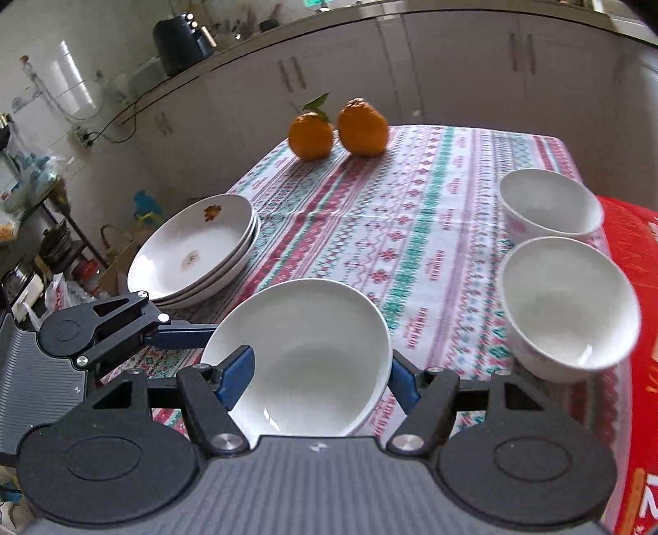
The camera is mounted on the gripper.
<question>Could you estimate how far the spot at pixel (553,154) is from the camera (millimeters)?</question>
<answer>Looking through the camera, the spot at pixel (553,154) is about 330 millimeters away.</answer>
<question>Using depth, how far is the spot at pixel (440,159) from the spot at pixel (273,245) (millimeters)?</question>
<answer>Between the spot at pixel (440,159) and the spot at pixel (273,245), the distance is 267 millimeters.</answer>
<question>Which would the camera see as farther away: the spot at pixel (140,53) or the spot at pixel (273,245)?</question>
<answer>Comparing how far the spot at pixel (140,53) and the spot at pixel (273,245) are from the camera, the farther is the spot at pixel (140,53).</answer>
<question>Compare the depth of the spot at pixel (277,24) and the spot at pixel (156,336); which is closer to the camera?</question>
<answer>Of the two, the spot at pixel (277,24) and the spot at pixel (156,336), the one nearest the camera is the spot at pixel (156,336).</answer>
